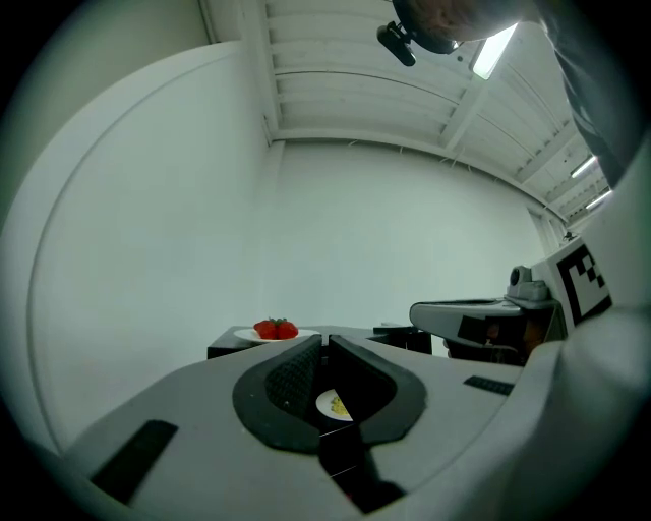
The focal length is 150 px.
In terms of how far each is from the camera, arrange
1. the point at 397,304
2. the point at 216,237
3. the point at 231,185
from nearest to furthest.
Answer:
the point at 216,237, the point at 231,185, the point at 397,304

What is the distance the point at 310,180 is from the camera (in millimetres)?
1202

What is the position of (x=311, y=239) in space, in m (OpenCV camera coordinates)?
(-0.106, -0.138, 1.063)

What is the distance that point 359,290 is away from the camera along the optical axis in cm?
99.1

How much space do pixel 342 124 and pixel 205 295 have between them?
5.957 ft

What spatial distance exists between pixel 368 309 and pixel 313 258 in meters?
0.50

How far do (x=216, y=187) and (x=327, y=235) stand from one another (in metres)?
0.74

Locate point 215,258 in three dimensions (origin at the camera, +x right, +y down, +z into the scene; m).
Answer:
(-0.558, -0.002, 0.671)

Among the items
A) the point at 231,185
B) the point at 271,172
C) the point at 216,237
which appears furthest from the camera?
the point at 271,172

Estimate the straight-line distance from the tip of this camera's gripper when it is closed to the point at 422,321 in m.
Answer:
0.08

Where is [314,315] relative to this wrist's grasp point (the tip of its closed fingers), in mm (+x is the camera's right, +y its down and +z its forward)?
(-84, 303, 823)

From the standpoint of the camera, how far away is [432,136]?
1.31m

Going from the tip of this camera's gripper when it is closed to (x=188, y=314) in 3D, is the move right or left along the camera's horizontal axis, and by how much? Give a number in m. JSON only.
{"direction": "left", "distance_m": 0.551}

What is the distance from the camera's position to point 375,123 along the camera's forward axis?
1278 millimetres

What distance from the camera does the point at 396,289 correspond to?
100.3 cm

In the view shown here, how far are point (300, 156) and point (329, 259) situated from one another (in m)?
1.04

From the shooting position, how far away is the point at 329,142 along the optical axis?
1346mm

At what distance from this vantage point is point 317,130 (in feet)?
4.19

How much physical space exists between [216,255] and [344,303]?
788 millimetres

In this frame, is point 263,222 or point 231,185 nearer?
point 231,185

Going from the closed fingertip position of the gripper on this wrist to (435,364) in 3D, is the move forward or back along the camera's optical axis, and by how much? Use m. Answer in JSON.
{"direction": "back", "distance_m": 0.051}

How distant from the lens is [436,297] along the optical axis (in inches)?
39.26

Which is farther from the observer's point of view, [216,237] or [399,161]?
[399,161]

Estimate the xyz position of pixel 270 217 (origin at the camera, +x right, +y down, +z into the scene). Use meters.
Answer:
(-0.425, -0.316, 1.090)

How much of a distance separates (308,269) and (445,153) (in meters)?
2.05

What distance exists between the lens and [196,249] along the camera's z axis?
1.796 feet
